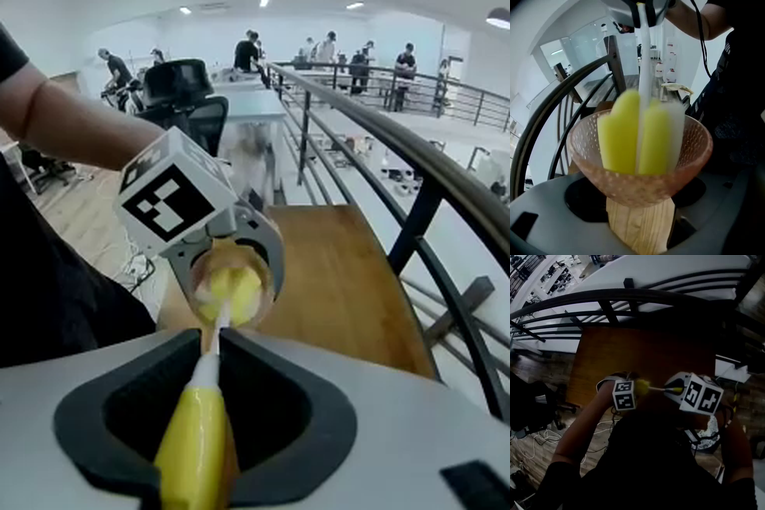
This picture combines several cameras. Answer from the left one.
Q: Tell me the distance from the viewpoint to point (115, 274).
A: 1614mm.
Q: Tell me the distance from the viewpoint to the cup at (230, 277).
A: 227mm.
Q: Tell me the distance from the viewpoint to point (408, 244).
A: 663mm.
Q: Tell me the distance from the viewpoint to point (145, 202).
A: 151mm.
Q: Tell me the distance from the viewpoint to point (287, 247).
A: 693mm.
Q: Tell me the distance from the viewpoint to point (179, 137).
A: 158mm.
